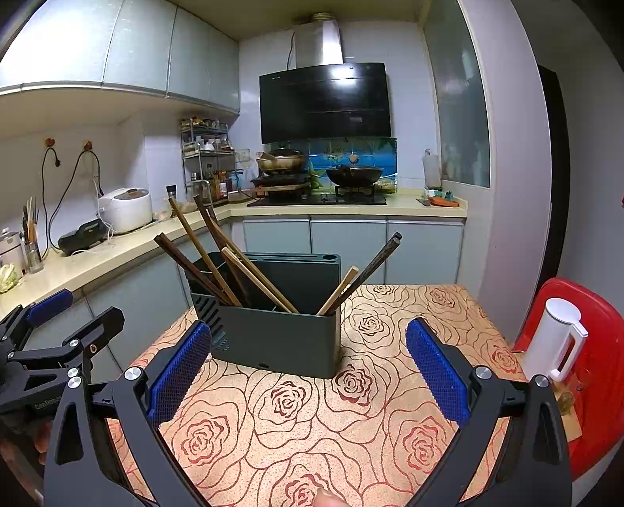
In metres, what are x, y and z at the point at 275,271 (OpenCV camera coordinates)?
(-0.049, 0.023, 0.319)

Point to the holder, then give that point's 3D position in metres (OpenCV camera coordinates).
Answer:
(279, 336), at (-0.042, 0.108, 0.303)

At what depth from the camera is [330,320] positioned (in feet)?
0.92

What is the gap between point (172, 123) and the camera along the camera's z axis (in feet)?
3.80

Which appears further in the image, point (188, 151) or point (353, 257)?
point (188, 151)

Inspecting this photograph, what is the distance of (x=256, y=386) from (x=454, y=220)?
106.1 centimetres

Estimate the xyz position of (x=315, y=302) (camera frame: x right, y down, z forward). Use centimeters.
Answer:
(0.5, 6.6, 32.4)

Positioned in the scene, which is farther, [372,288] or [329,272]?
[372,288]

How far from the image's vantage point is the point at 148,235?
813 millimetres

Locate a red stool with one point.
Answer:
[603, 371]

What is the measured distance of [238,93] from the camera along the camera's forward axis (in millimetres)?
1512

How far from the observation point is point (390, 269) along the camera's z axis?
114.0cm

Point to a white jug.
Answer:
(556, 344)

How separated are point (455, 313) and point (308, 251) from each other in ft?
2.80

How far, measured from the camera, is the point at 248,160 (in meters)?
1.68

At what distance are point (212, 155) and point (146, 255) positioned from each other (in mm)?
953

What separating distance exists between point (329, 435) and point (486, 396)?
24.8cm

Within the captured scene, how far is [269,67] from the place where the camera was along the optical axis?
4.565 feet

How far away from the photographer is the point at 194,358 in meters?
0.09

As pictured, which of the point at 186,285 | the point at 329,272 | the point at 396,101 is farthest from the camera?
the point at 396,101
